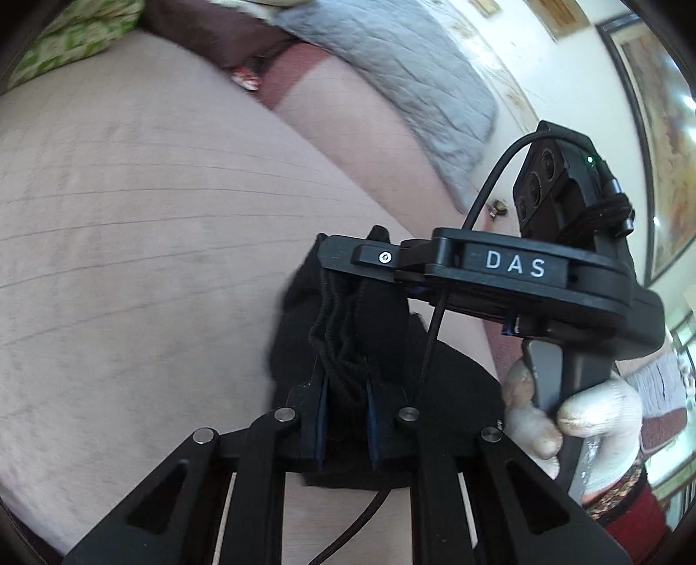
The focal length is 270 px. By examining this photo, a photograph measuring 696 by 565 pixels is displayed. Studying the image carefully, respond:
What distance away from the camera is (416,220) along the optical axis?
0.63 metres

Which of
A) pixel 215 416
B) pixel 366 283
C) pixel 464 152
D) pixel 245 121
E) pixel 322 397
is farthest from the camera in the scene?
pixel 464 152

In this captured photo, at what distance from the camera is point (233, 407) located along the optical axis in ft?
0.51

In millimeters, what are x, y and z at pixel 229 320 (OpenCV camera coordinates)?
(-89, 21, 190)

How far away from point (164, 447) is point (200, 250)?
153 mm

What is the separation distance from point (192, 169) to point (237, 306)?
0.530 feet

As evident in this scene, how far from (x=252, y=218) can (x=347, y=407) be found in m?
0.23

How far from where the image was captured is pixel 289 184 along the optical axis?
1.156 ft

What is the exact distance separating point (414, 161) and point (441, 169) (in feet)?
0.22

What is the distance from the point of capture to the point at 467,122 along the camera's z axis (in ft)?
1.62

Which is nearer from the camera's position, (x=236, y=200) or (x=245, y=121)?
(x=236, y=200)

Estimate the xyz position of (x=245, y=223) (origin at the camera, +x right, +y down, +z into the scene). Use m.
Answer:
(-0.103, -0.069, 0.252)

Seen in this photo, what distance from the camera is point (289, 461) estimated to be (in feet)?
0.21

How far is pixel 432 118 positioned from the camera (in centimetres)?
49.2

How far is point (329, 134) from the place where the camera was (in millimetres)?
496

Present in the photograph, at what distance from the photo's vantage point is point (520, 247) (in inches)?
2.60

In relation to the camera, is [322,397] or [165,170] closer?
[322,397]
